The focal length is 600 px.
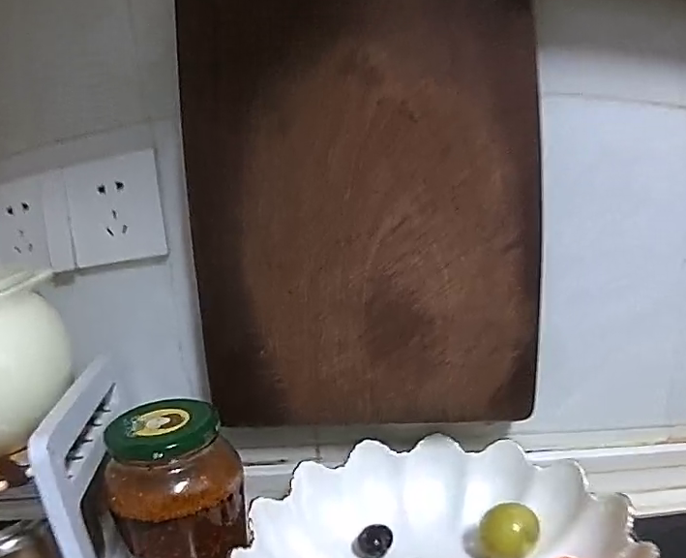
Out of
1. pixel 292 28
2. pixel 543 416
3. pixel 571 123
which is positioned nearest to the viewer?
pixel 292 28

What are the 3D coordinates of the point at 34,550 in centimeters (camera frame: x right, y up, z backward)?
(-23.0, -18.9, -36.2)

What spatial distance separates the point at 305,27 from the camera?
1.373 feet

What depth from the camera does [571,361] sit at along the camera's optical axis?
0.493 m

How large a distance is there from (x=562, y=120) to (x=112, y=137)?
0.362 meters

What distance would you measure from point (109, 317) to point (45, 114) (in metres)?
0.192

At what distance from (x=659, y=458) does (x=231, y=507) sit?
39.9 centimetres

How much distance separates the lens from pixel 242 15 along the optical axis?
41.8 centimetres

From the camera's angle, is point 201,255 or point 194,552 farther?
point 201,255

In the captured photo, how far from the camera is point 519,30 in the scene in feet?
1.346

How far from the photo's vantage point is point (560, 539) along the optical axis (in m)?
0.410

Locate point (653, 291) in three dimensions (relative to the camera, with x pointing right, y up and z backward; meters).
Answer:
(0.272, 0.002, -0.476)

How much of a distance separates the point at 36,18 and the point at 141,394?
0.361 meters

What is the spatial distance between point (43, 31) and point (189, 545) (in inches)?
17.38

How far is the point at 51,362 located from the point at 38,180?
0.169m

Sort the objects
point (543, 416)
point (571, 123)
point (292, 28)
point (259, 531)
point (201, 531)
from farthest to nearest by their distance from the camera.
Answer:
point (543, 416) → point (571, 123) → point (292, 28) → point (259, 531) → point (201, 531)

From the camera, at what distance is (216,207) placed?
448 millimetres

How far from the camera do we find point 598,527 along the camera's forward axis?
387mm

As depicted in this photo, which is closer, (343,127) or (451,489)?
(343,127)

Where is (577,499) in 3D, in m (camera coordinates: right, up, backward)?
(0.187, -0.164, -0.418)

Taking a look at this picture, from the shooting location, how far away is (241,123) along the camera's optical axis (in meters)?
0.434

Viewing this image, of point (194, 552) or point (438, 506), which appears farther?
point (438, 506)

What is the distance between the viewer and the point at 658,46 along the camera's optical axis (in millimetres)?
430
